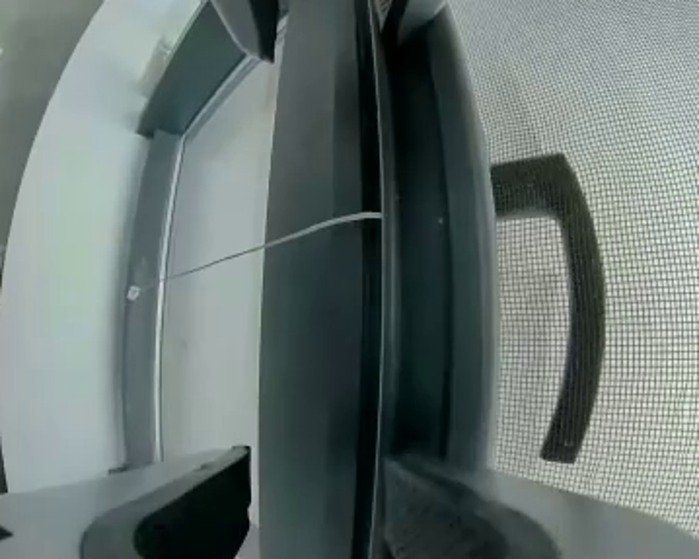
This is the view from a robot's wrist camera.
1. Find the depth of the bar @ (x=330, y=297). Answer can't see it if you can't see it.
Estimated at 12.4 centimetres.
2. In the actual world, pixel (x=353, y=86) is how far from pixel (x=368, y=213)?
Estimated: 7.0 centimetres.
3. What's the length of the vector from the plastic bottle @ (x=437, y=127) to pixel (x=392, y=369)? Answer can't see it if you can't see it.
can't see it
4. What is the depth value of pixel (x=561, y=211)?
Its depth is about 12.6 centimetres.
